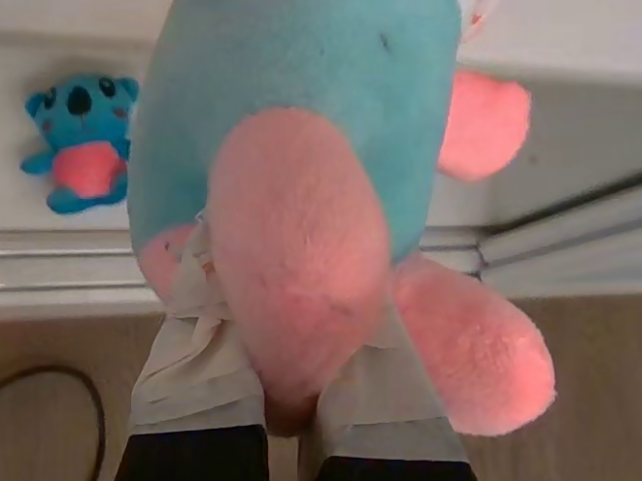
<question>which of point [43, 296] and point [571, 17] does the camera see from farther away</question>
<answer>point [43, 296]</answer>
<question>How far is point [69, 416] away from point [43, 296]? Give it in cm.</question>
<answer>around 17.0 centimeters</answer>
<question>Along the viewing direction, how far away is point [76, 334]? Give it in cm.</question>
<answer>around 82.4 centimeters</answer>
<question>Tell me the distance from the camera to point [591, 265]. Give it in cm.</question>
<answer>around 85.1 centimeters</answer>
<question>What's the depth of point [46, 400] in this frame? Give it in cm.</question>
<answer>around 78.7 centimeters</answer>
<question>Compute the depth of point [69, 416] in camera coordinates. Give it in cm.</question>
<answer>around 79.5 centimeters</answer>
<question>Let me know the depth of point [572, 37]. Give it in cm.</question>
<answer>around 50.2 centimeters</answer>
